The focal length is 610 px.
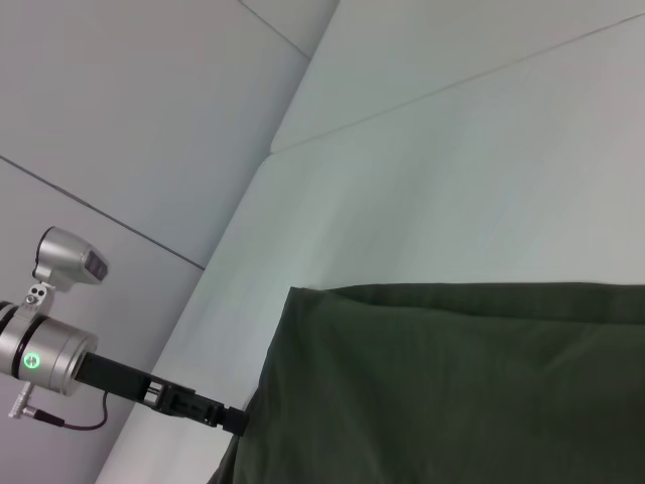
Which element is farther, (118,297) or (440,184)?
(118,297)

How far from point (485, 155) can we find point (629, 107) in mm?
117

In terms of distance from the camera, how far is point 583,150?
0.40 metres

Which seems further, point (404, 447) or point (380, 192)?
point (380, 192)

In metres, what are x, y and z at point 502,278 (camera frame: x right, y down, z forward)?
(0.113, 0.022, 0.397)

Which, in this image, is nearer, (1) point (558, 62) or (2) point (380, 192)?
(1) point (558, 62)

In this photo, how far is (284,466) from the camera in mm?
459

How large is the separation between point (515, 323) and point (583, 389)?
0.07 metres

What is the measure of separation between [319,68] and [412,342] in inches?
24.58

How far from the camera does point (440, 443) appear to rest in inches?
14.23

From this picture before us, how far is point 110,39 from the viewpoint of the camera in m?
0.85

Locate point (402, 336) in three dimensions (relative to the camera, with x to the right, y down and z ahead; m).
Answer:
(0.053, 0.066, 0.437)

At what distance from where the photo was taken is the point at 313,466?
423 millimetres

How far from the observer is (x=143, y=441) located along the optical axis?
75.7 centimetres

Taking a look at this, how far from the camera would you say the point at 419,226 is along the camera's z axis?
0.50 meters

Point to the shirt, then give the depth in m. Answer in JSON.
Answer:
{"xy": [453, 383], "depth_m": 0.377}

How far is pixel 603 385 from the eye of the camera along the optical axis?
30.5 centimetres

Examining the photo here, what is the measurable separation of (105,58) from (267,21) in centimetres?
26.3
